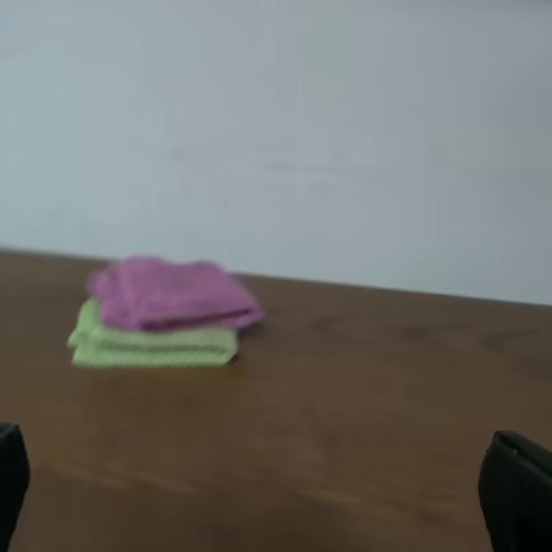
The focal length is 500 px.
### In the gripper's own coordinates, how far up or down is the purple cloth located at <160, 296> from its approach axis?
Down: 162 mm.

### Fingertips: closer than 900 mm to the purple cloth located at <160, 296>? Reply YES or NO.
YES.

